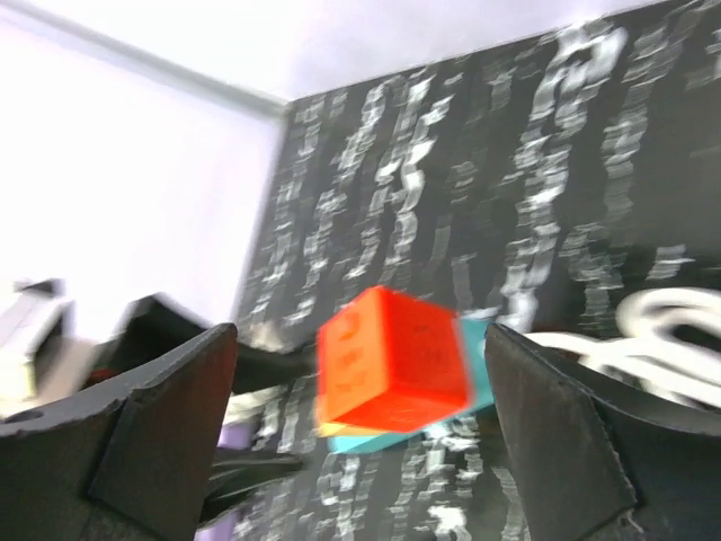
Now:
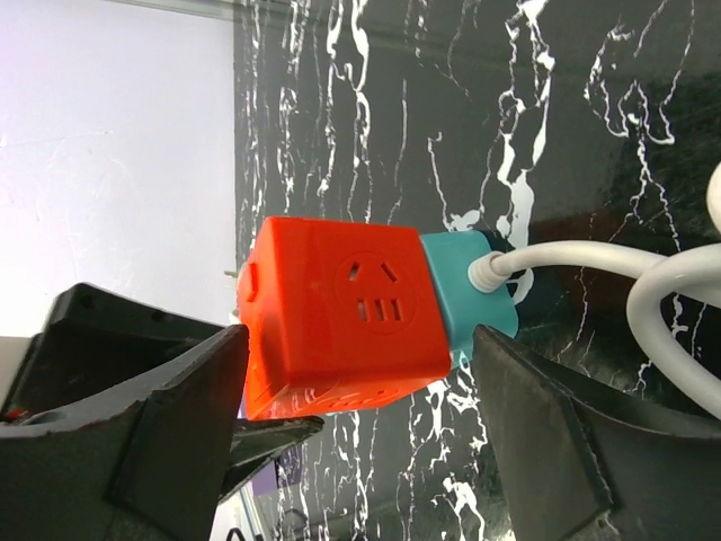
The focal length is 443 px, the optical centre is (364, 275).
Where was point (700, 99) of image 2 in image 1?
[632, 268]
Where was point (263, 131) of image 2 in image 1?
[299, 219]
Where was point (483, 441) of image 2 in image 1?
[478, 471]
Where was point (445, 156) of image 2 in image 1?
[473, 269]
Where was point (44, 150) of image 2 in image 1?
[90, 188]
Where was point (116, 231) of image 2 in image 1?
[126, 271]
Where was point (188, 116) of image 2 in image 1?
[221, 190]
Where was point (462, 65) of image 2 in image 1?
[495, 217]
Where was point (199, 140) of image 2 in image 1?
[225, 211]
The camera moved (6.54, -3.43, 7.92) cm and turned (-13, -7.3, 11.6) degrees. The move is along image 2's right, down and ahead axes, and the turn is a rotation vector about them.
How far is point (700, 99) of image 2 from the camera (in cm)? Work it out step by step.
Match in image 1: (632, 268)
Lens distortion: small
With the camera's turn undone = (632, 268) rotated by (13, 7.3, -11.6) degrees = (712, 91)
Parallax in x = 712 - 700 = 12 px
Pixels from centre = 712 - 364 = 348 px
Depth = (focal length × move right - pixels from centre × move ahead) / parallax = (443 × 6.54 - 348 × 7.92) / 12 = (2897.22 - 2756.16) / 12 = 141.06 / 12 = 11.8 cm
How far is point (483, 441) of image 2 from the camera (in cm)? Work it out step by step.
Match in image 1: (478, 471)
Lens distortion: small
With the camera's turn undone = (478, 471) rotated by (13, 7.3, -11.6) degrees = (558, 335)
Parallax in y = 335 - 441 = -106 px
Pixels from centre = 335 - 275 = 60 px
Depth = (focal length × move down - pixels from centre × move ahead) / parallax = (443 × (-3.43) - 60 × 7.92) / (-106) = (-1519.49 - 475.2) / (-106) = -1994.69 / (-106) = 18.8 cm
